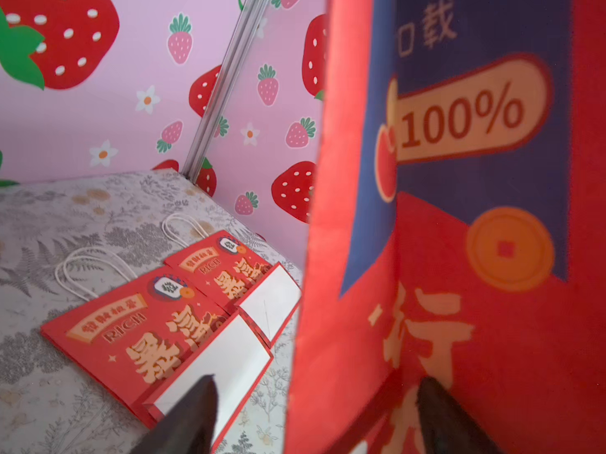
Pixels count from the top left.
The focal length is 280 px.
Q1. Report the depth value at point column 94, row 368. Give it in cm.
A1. Maybe 36.3 centimeters.

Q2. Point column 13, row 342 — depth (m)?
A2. Close to 0.356 meters.

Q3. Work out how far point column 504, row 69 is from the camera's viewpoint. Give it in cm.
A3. It's roughly 6.0 centimeters from the lens.

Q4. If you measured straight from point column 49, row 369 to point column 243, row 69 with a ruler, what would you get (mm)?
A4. 708 millimeters or so.

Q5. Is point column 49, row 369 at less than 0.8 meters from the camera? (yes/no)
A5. yes

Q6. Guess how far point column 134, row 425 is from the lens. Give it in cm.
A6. I'd say 34.6 centimeters.

